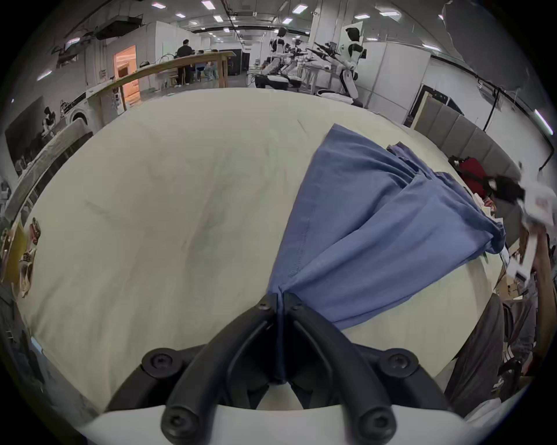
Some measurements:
What's the range from the camera to the spot at (201,156) (cm)?

22.4 cm

What's the range from the camera to the spot at (301,241) (cm)?

17.5 cm

What's the range from the camera to the spot at (198,218) (cm)?

15.7 cm

What's the range from the camera to the spot at (314,96) (cm)?

73.1 cm

